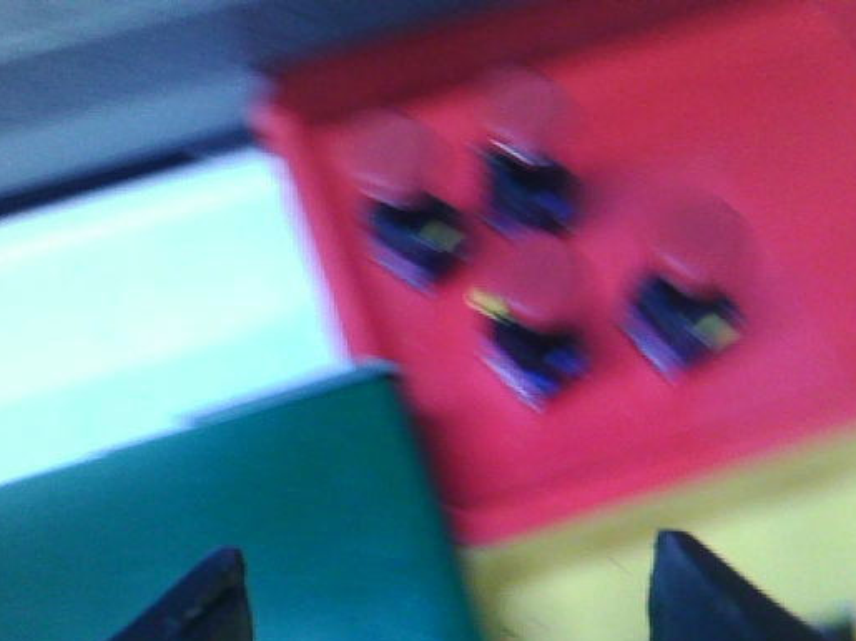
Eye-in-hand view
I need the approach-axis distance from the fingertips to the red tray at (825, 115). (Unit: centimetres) 34.2cm
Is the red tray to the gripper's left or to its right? right
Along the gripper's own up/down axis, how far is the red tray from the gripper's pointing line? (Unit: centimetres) up 5.0cm
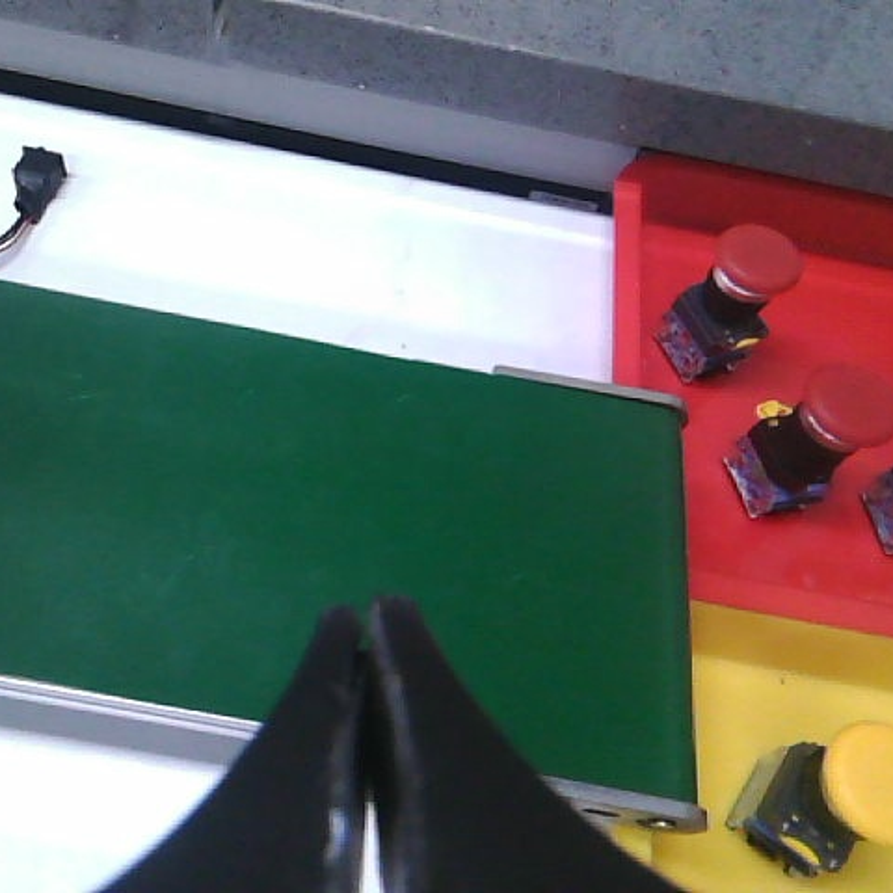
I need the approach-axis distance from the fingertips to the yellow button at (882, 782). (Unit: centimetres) 13.0cm
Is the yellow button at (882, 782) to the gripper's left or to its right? right
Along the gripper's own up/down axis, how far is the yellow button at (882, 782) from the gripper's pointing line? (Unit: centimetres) down 13.1cm
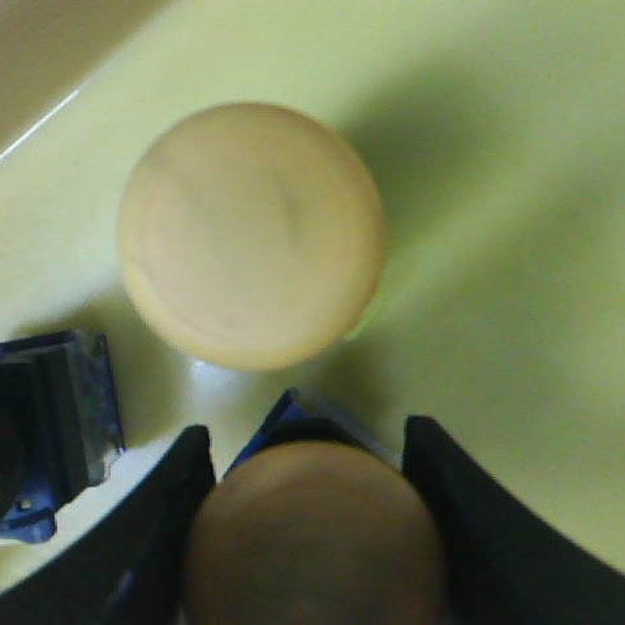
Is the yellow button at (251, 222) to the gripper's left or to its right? left
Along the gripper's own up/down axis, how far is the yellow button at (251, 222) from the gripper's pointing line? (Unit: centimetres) up 4.9cm
